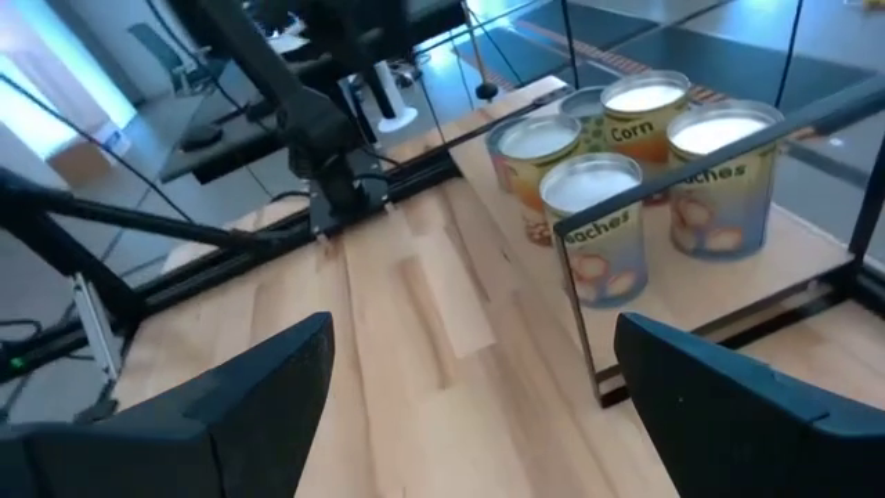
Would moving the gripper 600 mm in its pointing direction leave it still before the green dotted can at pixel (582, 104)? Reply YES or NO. NO
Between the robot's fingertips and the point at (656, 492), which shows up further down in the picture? the point at (656, 492)
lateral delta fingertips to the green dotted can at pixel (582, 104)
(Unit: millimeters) 135 mm to the right
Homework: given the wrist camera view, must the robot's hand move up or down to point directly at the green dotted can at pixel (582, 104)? up
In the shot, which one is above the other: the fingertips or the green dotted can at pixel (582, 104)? the green dotted can at pixel (582, 104)
